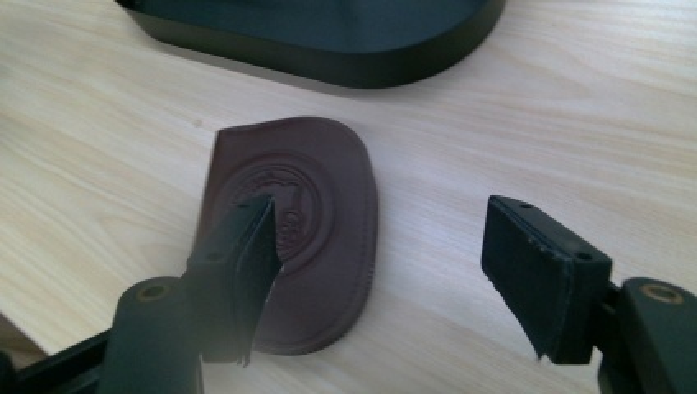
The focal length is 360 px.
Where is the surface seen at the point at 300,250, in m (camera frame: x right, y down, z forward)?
(-0.020, 0.023, 0.152)

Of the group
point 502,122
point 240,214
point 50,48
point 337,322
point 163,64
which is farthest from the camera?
point 50,48

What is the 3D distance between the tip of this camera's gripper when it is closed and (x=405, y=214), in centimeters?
6.8

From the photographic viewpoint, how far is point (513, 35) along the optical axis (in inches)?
7.92

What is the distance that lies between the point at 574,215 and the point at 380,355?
0.11m

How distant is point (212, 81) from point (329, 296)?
0.566ft

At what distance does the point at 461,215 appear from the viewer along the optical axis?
0.17 m

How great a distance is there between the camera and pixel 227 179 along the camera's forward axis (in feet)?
0.56

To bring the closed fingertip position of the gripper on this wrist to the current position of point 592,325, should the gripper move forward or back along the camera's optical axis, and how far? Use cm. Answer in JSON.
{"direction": "back", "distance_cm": 4.3}

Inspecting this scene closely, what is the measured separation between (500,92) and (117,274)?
0.23 metres

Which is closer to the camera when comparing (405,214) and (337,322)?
(337,322)

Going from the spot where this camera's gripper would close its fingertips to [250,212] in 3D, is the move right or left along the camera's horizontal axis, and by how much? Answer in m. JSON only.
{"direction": "left", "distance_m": 0.034}

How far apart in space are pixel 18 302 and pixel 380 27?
0.27m

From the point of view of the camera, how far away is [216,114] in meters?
0.23

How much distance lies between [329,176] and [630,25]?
0.18 meters

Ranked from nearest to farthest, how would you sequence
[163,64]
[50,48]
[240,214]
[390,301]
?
[240,214] < [390,301] < [163,64] < [50,48]

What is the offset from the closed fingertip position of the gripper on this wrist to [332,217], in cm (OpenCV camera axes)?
(-1.5, 0.3, 4.3)

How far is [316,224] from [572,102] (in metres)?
0.14

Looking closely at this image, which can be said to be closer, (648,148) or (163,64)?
(648,148)

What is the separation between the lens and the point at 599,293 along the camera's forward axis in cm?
6.8

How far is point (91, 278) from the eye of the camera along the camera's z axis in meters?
0.20

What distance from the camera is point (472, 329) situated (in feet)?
0.50

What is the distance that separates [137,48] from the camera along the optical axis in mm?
268

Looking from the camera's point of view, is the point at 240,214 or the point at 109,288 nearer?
the point at 240,214

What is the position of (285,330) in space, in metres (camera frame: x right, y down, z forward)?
(-0.025, 0.053, 0.140)

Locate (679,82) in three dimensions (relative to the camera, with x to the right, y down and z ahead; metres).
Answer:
(0.160, -0.055, 0.172)

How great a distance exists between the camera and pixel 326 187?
161mm
